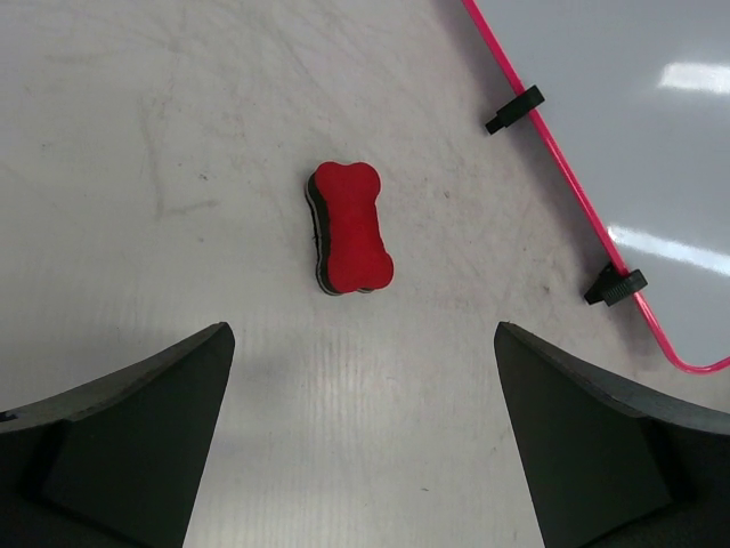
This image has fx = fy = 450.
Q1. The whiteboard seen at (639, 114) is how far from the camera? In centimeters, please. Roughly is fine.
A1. roughly 30 cm

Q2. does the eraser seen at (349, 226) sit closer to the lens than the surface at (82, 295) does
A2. no

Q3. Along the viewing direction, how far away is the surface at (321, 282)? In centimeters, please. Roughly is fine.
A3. roughly 25 cm

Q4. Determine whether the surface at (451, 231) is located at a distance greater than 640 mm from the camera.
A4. no

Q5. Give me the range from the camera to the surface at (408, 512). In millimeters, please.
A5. roughly 248 mm

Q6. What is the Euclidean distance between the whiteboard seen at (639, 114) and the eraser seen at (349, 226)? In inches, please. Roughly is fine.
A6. roughly 9 in

